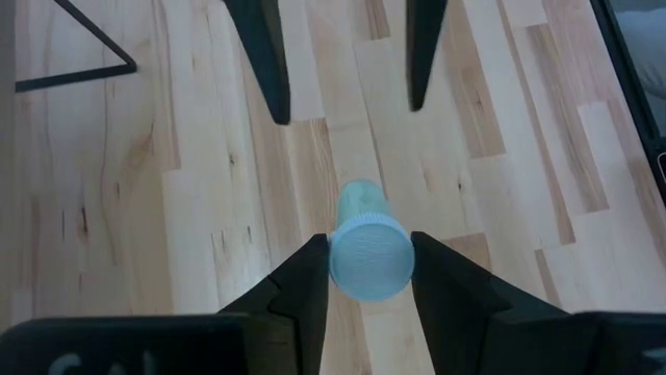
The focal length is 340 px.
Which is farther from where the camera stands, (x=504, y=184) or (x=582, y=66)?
(x=582, y=66)

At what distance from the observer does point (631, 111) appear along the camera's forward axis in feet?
1.16

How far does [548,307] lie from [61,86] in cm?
47.0

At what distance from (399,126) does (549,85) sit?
0.564ft

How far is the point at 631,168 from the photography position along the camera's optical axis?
1.127 ft

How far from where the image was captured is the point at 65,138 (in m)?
0.35

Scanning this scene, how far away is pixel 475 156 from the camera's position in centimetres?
34.6

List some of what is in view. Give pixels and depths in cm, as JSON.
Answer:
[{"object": "teal bottle", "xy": [366, 250], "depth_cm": 9.8}]

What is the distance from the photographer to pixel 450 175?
1.124ft

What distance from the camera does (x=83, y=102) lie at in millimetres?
357

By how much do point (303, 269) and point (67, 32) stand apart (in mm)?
459

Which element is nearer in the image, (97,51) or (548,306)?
(548,306)

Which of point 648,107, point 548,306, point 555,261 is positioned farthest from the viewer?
point 648,107

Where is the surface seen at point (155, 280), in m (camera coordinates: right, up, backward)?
(-0.175, -0.087, -0.324)

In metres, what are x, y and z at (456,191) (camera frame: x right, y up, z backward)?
(0.121, 0.000, -0.340)

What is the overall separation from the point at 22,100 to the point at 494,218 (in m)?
0.51

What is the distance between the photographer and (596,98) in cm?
35.8

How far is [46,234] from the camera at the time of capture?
1.088ft
